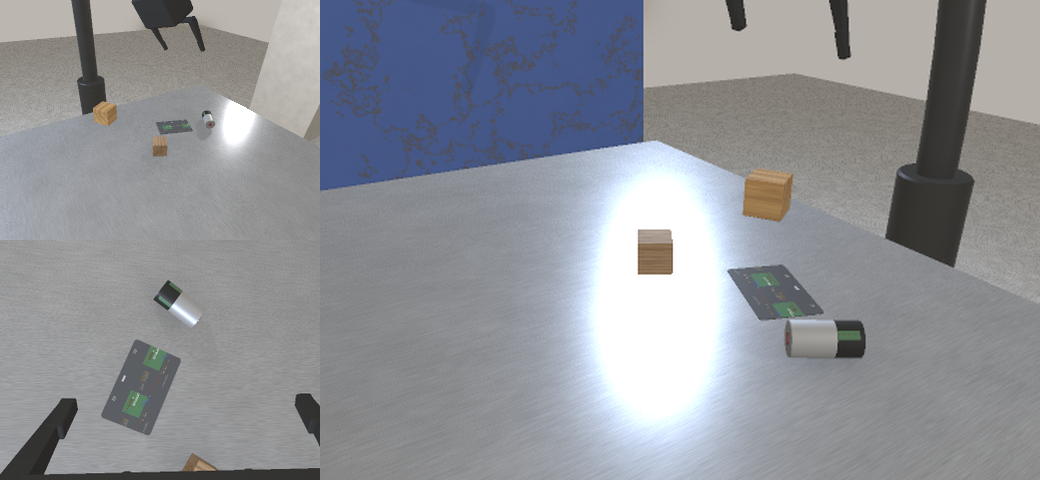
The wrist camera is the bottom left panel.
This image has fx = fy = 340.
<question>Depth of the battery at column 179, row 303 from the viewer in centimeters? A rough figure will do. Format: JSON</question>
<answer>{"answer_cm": 34}</answer>
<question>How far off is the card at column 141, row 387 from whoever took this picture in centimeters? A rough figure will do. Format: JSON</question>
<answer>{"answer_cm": 36}</answer>
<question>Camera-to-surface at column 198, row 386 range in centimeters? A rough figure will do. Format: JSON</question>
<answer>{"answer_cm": 37}</answer>
